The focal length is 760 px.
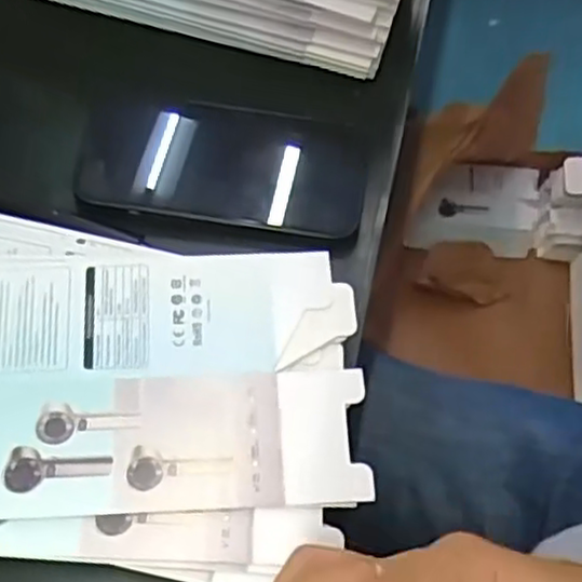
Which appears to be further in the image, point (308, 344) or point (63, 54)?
point (63, 54)

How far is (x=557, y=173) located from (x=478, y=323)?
0.27m

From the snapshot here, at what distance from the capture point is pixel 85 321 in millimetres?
331

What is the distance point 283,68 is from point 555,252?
0.88m

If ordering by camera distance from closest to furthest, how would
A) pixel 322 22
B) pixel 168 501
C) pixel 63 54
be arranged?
1. pixel 168 501
2. pixel 322 22
3. pixel 63 54

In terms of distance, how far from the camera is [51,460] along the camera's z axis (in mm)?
305

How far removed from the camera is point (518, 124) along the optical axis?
3.634ft

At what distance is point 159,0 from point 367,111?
13.3cm

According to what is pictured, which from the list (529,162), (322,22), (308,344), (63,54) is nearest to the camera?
(308,344)

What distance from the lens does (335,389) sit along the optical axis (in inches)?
12.84

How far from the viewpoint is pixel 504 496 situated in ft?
1.53

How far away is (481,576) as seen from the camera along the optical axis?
22.2cm

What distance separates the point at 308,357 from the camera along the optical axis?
334 millimetres

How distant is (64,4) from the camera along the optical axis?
466mm

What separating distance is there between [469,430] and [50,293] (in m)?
0.31

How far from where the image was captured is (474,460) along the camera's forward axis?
19.45 inches

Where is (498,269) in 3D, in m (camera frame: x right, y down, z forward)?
(0.328, -0.031, 1.232)

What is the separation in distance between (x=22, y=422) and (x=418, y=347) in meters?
0.89

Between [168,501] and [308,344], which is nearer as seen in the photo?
[168,501]

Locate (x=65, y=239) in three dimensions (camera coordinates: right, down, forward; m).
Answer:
(-0.111, -0.025, 0.370)

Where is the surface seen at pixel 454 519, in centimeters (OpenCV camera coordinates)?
(10.1, 14.3, 46.7)

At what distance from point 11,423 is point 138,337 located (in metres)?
0.07
